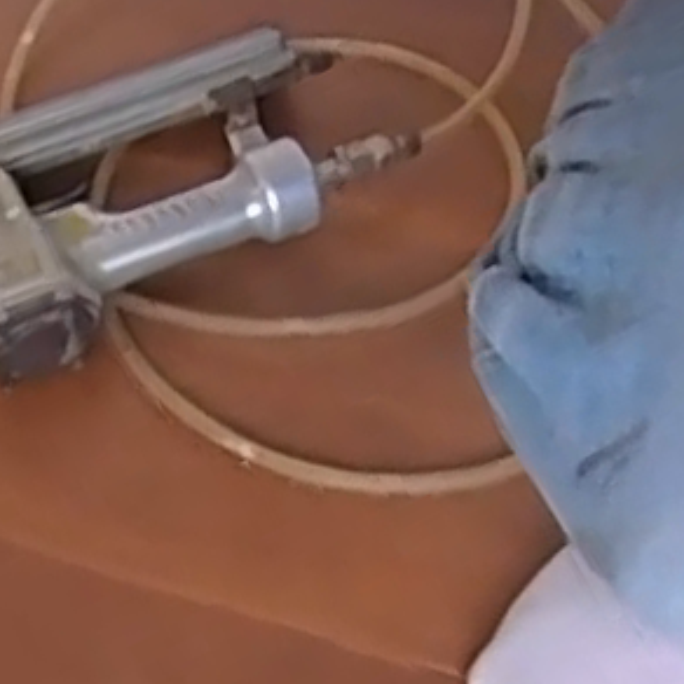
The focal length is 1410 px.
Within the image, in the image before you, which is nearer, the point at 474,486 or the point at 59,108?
the point at 474,486

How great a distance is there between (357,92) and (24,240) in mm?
225

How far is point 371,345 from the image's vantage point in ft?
2.322

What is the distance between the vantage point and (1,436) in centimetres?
69.2

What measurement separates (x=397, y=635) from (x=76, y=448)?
7.21 inches

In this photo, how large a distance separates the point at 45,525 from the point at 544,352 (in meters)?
0.464

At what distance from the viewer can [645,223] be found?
0.235 m

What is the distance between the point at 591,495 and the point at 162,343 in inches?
18.29

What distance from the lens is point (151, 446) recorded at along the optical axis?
69.7 centimetres

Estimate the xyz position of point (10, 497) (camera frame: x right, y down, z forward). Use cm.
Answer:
(-16.0, 7.5, 67.9)

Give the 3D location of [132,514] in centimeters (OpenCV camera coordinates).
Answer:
(-10.0, 8.2, 67.8)

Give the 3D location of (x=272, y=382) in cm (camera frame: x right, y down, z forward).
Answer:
(-3.4, 2.0, 70.1)

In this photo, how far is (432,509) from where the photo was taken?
0.667 meters

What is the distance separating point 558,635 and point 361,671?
8.4 cm

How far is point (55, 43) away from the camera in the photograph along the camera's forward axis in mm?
842

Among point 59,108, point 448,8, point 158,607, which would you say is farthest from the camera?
point 448,8

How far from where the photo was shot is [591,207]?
25.0cm

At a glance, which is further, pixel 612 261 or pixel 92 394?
pixel 92 394

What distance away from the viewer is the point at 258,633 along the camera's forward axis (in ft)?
2.098

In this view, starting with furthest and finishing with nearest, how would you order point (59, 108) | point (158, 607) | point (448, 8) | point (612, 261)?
point (448, 8) → point (59, 108) → point (158, 607) → point (612, 261)

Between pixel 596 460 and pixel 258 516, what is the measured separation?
437 millimetres

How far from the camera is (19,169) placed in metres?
0.744

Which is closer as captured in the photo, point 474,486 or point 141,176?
point 474,486
